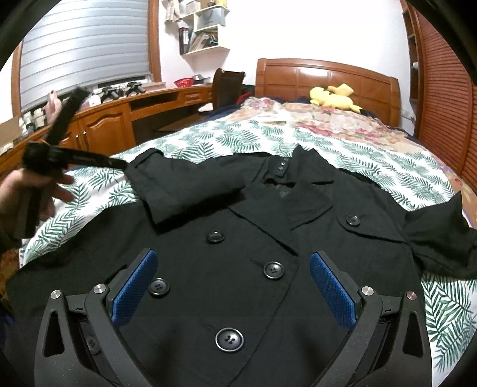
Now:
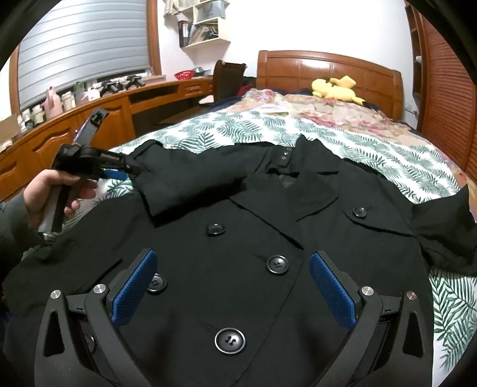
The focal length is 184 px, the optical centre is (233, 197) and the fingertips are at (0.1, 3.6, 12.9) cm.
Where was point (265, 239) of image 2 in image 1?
[261, 246]
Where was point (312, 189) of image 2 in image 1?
[307, 198]
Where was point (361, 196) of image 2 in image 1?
[355, 205]
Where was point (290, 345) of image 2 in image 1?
[286, 344]
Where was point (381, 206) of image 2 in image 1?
[374, 214]
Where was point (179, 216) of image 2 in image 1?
[180, 224]
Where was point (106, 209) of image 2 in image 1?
[109, 216]
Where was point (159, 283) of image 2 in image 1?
[162, 287]
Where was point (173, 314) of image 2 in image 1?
[175, 316]
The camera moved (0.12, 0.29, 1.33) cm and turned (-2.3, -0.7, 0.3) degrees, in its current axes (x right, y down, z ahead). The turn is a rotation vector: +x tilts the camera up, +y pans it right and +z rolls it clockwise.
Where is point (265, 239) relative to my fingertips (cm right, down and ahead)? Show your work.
In image 1: (261, 246)
Lens distortion: small
Without the rotation = (261, 246) rotated by (2.3, 0.7, -0.3) degrees = (263, 238)
Parallax in x = 263 - 265 = -2 px, too small to triangulate
Depth by eye ≈ 20.5 cm
Right of the camera = (x - centre x) · depth / focal length = (265 - 233) · 20.5 / 184 = 3.6 cm
Down from the camera = (y - centre y) · depth / focal length = (239 - 197) · 20.5 / 184 = 4.7 cm
Offset = (right, down, depth) - fingertips = (3.6, 4.7, 20.5) - (0.1, 3.6, 12.9) = (3.5, 1.1, 7.6) cm
Would closing now pinch that exact spot? no
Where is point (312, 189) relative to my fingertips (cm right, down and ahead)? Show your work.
In image 1: (307, 198)
Lens distortion: small
Without the rotation = (307, 198) rotated by (2.3, 0.7, -0.3) degrees = (310, 190)
Parallax in x = 310 - 312 = -2 px, too small to triangulate
Depth by eye ≈ 27.0 cm
Right of the camera ≈ 12.4 cm
Down from the camera ≈ -1.4 cm
Offset = (right, down, depth) - fingertips = (12.4, -1.4, 27.0) - (0.1, 3.6, 12.9) = (12.3, -5.0, 14.1) cm
Would closing now pinch that exact spot? no
